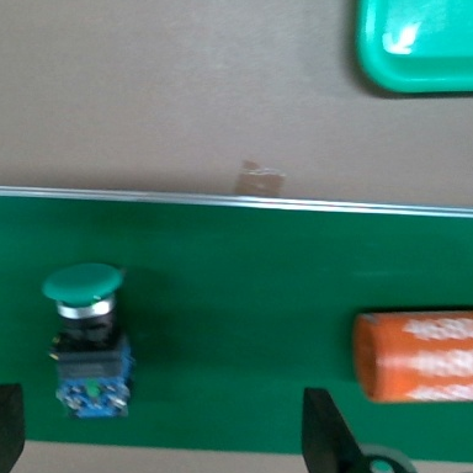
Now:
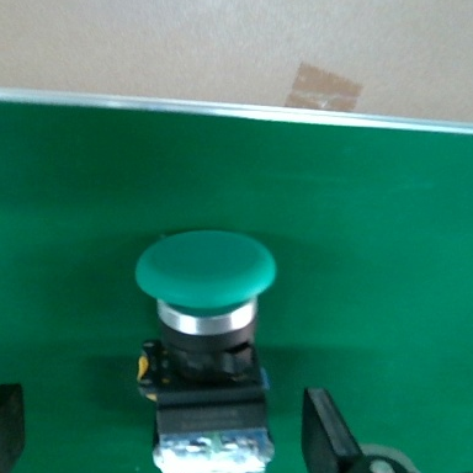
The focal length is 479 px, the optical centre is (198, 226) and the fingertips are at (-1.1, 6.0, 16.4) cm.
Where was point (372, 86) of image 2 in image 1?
[291, 176]
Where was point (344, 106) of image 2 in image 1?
[274, 189]
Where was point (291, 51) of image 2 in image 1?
[235, 153]
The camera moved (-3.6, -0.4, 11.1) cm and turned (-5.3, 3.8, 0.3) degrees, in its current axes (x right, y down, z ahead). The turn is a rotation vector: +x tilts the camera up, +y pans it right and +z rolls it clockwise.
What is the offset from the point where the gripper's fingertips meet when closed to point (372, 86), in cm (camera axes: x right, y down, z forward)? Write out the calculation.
Match in image 1: (291, 176)
Lens distortion: small
Without the rotation = (291, 176) rotated by (5.3, -3.8, -0.3) degrees = (259, 131)
Shift in x = 259 - 372 = -113 px
Pixels from centre = 259 - 198 = 61 px
Depth = (focal length · move right - pixels from centre · move ahead) / shift = (479 · (-3.6) - 61 · 11.1) / (-113) = (-1724.4 - 677.1) / (-113) = -2401.5 / (-113) = 21.3 cm
Right of the camera = (x - centre x) · depth / focal length = (372 - 198) · 21.3 / 479 = 7.7 cm
Down from the camera = (y - centre y) · depth / focal length = (86 - 226) · 21.3 / 479 = -6.2 cm
From the fingertips = (right, down, depth) - fingertips = (7.7, -6.2, 21.3) - (-1.1, 6.0, 16.4) = (8.8, -12.2, 4.9) cm
Between the fingers? no
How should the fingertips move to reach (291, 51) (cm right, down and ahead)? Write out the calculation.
Match in image 1: (235, 153)
Lens distortion: small
Without the rotation = (235, 153) rotated by (5.3, -3.8, -0.3) degrees = (203, 107)
Shift in x = 203 - 291 = -88 px
Pixels from centre = 203 - 198 = 5 px
Depth = (focal length · move right - pixels from centre · move ahead) / shift = (479 · (-3.6) - 5 · 11.1) / (-88) = (-1724.4 - 55.5) / (-88) = -1779.9 / (-88) = 20.2 cm
Right of the camera = (x - centre x) · depth / focal length = (291 - 198) · 20.2 / 479 = 3.9 cm
Down from the camera = (y - centre y) · depth / focal length = (51 - 226) · 20.2 / 479 = -7.4 cm
From the fingertips = (right, down, depth) - fingertips = (3.9, -7.4, 20.2) - (-1.1, 6.0, 16.4) = (5.0, -13.4, 3.8) cm
Between the fingers? no
